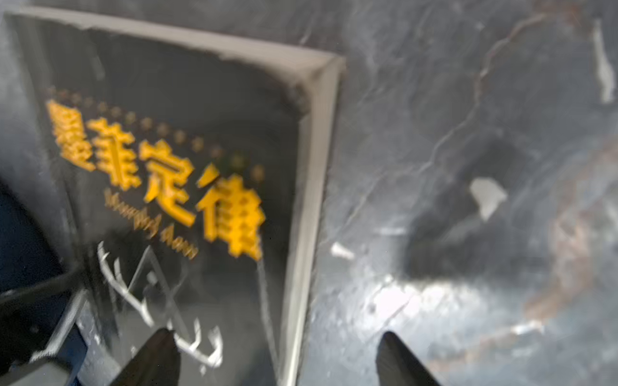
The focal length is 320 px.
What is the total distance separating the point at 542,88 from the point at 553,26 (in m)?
0.012

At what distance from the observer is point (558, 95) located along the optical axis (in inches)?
2.83

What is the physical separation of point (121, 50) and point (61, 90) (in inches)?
1.91

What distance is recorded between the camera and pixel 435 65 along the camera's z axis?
78 mm

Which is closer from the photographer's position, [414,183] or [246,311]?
[414,183]

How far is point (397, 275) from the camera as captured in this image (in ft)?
0.360

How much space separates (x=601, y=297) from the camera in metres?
0.088

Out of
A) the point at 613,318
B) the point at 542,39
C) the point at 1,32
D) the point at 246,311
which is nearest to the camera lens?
the point at 542,39

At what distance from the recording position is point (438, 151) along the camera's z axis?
3.42 inches

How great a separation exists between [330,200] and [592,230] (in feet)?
0.208

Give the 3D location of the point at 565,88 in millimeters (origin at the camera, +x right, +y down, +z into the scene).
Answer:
(53, -21, 71)

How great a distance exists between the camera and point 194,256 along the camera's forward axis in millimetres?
122

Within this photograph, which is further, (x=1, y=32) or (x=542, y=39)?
(x=1, y=32)

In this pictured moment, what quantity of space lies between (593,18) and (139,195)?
0.458 feet

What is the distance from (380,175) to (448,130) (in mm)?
22

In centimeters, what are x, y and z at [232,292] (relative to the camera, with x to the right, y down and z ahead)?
(-2.9, 3.4, 11.9)

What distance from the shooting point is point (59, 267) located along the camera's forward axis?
0.786 feet

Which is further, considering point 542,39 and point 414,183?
point 414,183

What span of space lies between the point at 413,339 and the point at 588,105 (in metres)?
0.083

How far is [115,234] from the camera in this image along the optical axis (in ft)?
0.482

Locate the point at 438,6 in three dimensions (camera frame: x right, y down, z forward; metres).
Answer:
(0.029, -0.039, 0.072)

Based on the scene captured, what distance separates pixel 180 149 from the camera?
10.2cm

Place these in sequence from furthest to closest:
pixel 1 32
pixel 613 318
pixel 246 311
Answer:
pixel 1 32 → pixel 246 311 → pixel 613 318
